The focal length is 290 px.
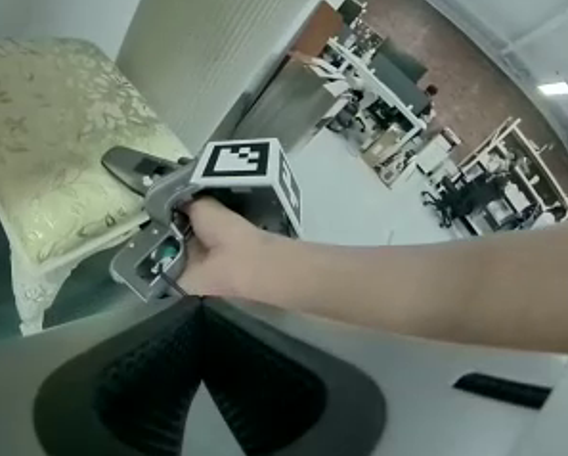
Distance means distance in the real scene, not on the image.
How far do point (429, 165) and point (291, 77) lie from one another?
15.977 feet

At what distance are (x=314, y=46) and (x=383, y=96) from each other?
1.914 m

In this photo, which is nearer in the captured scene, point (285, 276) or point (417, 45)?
point (285, 276)

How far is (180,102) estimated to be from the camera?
470 millimetres

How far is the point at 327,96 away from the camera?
4.658 ft

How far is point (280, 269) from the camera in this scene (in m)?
0.211

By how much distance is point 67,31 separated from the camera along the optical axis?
0.477 m

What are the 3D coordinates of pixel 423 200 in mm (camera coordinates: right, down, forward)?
(2081, -343, 4342)

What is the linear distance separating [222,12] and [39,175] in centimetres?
34.7

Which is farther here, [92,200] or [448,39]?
[448,39]

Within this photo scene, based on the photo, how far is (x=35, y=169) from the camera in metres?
0.214

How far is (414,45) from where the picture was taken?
4909 millimetres

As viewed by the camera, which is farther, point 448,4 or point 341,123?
point 448,4

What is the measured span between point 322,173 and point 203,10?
2.163 metres

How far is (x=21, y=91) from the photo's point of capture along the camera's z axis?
0.720 ft

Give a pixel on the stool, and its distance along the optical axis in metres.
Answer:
(50, 140), 0.230 metres

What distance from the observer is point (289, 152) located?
164.4 centimetres

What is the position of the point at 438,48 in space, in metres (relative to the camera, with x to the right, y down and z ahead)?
(3.134, -3.137, 4.764)
